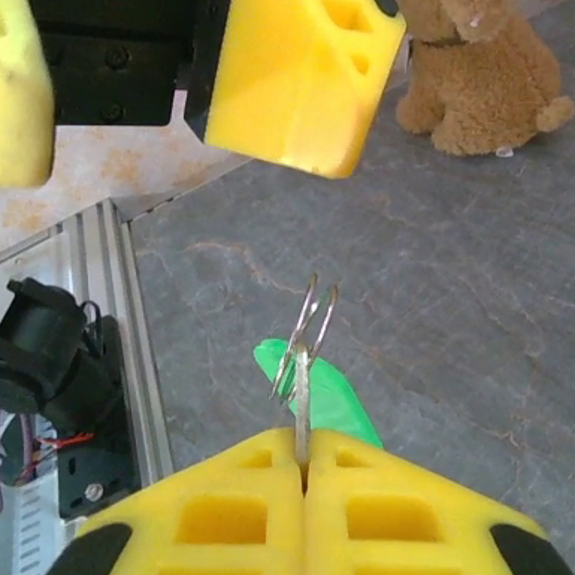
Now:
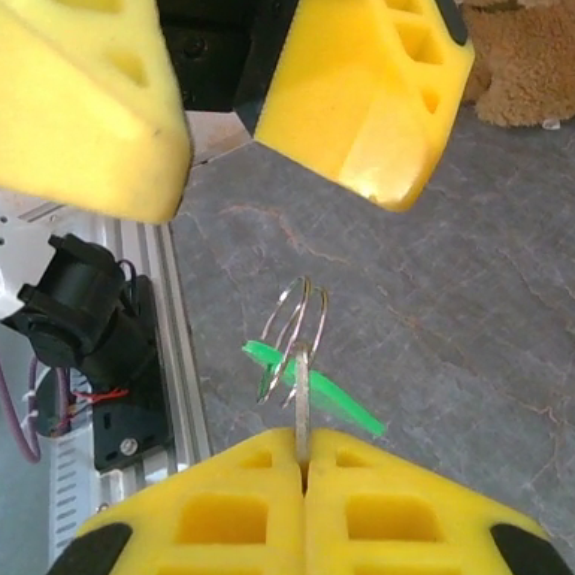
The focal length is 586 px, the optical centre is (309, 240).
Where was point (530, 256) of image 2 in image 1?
[488, 281]
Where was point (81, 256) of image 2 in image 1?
[41, 299]
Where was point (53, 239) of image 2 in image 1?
[11, 284]
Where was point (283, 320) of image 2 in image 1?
[248, 355]
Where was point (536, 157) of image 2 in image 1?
[491, 184]
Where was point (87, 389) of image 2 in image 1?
[52, 434]
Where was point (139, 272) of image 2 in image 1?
[104, 313]
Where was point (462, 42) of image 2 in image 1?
moved
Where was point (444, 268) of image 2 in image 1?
[405, 296]
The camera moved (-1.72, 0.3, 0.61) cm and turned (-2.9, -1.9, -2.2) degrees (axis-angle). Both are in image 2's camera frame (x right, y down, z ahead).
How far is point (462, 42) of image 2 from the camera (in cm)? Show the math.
Match in image 1: it moved, so can't triangulate
Estimated depth ≈ 12.0 cm
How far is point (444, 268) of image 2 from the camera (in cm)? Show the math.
Match in image 1: (405, 296)
Lens distortion: small
With the camera's turn undone = (405, 296) rotated by (2.9, 1.9, 2.2) degrees = (423, 270)
Parallax in x = 423 − 444 = -21 px
Pixels from centre = 423 − 309 = 114 px
Depth = (focal length × move right − pixels from centre × move ahead) ÷ parallax = (586 × (-1.72) − 114 × 0.61) ÷ (-21) = (-1007.92 − 69.54) ÷ (-21) = -1077.46 ÷ (-21) = 51.3 cm
